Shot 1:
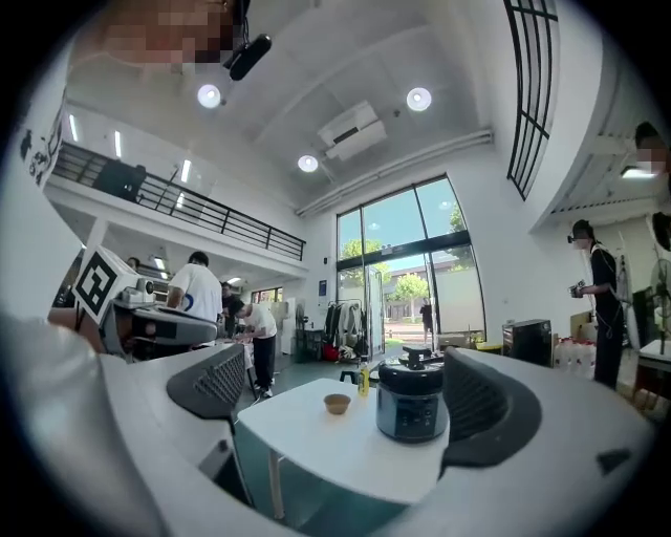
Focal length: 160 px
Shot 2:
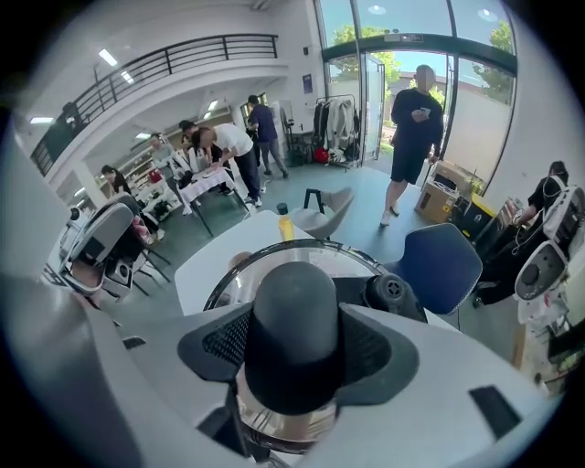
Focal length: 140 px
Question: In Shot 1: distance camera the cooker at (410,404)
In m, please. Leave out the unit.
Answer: 0.36

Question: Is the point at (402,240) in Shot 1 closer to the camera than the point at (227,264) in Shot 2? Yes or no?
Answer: No.

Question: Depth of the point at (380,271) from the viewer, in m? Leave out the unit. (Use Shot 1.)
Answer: 4.96

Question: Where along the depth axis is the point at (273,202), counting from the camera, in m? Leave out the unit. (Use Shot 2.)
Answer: 2.61

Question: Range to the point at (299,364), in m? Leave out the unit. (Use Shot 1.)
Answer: 3.95

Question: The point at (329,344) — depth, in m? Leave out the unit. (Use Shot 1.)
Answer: 4.55

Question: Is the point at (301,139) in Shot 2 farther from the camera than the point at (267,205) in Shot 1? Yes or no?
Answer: No.

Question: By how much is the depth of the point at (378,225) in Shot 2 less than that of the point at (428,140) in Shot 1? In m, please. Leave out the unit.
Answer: 1.72

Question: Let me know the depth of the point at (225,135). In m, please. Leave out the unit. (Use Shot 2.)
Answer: 1.60

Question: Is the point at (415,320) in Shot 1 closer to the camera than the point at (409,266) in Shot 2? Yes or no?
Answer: No.

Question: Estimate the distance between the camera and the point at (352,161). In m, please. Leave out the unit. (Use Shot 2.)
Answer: 3.15

